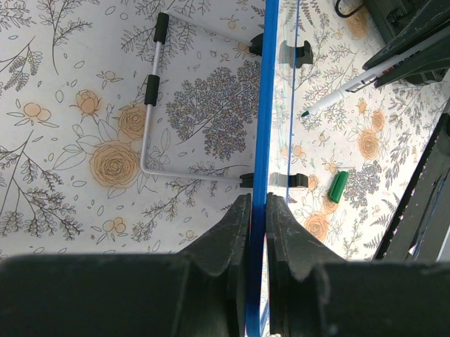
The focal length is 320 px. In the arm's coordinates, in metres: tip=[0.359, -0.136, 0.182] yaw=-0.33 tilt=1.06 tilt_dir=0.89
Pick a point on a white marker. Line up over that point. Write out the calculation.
White marker: pixel (363, 80)
Where the gripper would land: (167, 196)
Offset right in the image ~ 0.105 m
Offset up in the image ~ 0.088 m
Image right, in the arm's axes = (cos(yaw), sin(yaw)) = (cos(-0.33), sin(-0.33)) = (0.946, -0.324)
Image up, in the arm's axes = (-sin(yaw), cos(yaw)) = (0.324, 0.946)
Move = offset right * image right + offset up * image up = 0.105 * (0.946, -0.324) + 0.088 * (0.324, 0.946) = (0.128, 0.049) m
New position = tip + move = (0.359, -0.136) + (0.128, 0.049) = (0.487, -0.087) m
Length of the move = sqrt(0.128**2 + 0.049**2) = 0.137 m
Already lined up (within 0.02 m)? 0.137 >= 0.02, so no
